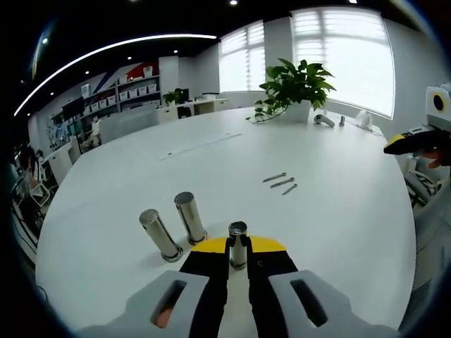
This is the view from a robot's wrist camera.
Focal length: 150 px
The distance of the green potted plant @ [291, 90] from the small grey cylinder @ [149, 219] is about 0.77m.
